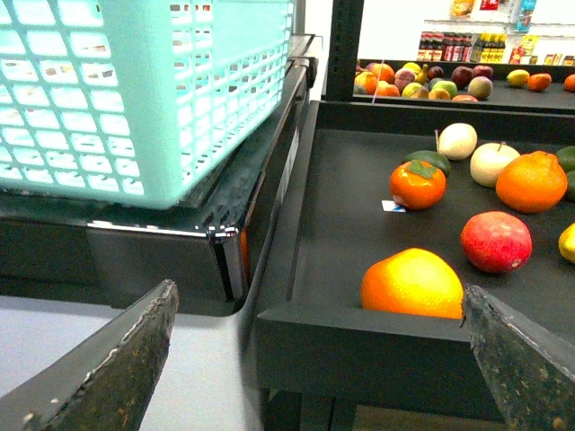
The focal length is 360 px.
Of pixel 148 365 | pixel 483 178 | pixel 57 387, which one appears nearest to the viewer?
pixel 57 387

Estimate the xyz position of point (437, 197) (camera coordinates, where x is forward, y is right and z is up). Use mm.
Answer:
(590, 248, 36)

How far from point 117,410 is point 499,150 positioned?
74.9cm

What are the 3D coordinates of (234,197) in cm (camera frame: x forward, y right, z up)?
(24.2, -3.5, 1.4)

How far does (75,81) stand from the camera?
0.569 feet

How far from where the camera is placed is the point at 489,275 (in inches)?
17.76

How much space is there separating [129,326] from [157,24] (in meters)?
0.13

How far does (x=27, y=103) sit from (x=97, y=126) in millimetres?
38

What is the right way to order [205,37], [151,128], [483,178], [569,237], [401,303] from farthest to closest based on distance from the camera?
[483,178]
[569,237]
[401,303]
[205,37]
[151,128]

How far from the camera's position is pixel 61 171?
8.09 inches

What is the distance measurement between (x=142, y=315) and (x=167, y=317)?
0.01m

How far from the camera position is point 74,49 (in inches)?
6.22

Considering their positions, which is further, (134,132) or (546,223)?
(546,223)

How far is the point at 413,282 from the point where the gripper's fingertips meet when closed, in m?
0.25

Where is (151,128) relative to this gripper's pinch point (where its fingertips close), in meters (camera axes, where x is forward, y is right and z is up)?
(0.077, -0.077, 0.066)

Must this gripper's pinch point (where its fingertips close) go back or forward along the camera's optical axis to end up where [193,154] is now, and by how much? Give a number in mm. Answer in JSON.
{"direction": "forward", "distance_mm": 118}

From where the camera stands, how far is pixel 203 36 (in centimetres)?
23.1

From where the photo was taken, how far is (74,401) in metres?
0.06

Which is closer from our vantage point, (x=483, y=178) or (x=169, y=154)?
(x=169, y=154)

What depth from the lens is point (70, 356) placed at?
6.9 cm

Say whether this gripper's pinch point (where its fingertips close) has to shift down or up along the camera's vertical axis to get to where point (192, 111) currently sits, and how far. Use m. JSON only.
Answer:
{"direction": "up", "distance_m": 0.084}

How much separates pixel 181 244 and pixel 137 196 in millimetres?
38

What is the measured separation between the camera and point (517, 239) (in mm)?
424

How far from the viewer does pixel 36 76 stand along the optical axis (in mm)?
176

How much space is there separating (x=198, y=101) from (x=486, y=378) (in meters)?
0.21

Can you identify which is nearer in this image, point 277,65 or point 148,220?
point 148,220

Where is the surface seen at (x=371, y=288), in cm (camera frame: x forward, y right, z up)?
(34.8, 8.2, -6.8)
